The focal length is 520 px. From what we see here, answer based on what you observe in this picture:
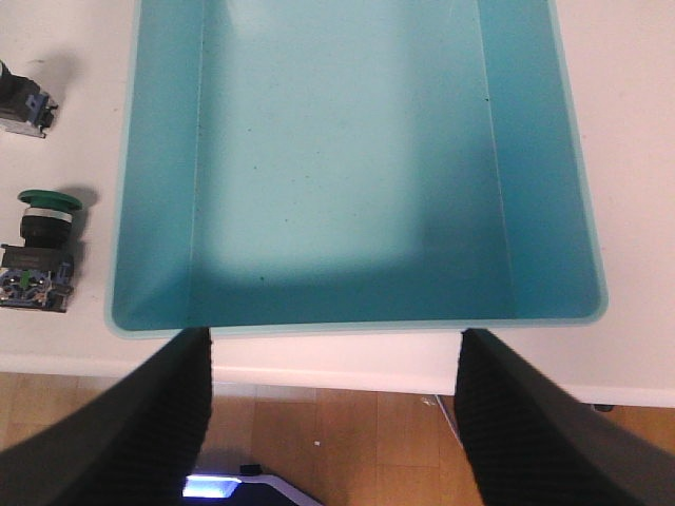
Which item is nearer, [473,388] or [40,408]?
[473,388]

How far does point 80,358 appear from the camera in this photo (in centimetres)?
33.9

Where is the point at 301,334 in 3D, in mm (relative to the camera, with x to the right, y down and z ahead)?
(-16, 45, 247)

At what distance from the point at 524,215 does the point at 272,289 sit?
168 mm

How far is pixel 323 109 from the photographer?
38.1cm

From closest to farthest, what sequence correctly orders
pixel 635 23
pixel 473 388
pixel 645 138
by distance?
pixel 473 388 → pixel 645 138 → pixel 635 23

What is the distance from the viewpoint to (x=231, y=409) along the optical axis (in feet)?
3.356

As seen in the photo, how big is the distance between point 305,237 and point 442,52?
177mm

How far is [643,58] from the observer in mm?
398

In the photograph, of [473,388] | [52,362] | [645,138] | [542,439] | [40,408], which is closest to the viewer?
[542,439]

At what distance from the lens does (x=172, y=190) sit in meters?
0.327

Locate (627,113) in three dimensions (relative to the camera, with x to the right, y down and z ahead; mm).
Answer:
(215, -94, 385)

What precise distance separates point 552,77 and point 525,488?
25.8cm

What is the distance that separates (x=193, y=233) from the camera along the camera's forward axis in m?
0.356

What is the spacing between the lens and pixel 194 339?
0.104 metres

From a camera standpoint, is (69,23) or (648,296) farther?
(69,23)

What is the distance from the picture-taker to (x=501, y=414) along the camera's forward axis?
9.0 centimetres

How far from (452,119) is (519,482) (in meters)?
0.325

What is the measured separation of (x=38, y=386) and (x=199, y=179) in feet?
3.056

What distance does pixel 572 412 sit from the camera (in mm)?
79

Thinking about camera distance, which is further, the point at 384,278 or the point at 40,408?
the point at 40,408

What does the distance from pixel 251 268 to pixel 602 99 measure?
0.286m

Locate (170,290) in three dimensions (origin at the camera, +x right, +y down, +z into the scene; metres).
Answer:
(-0.099, 0.030, 0.315)
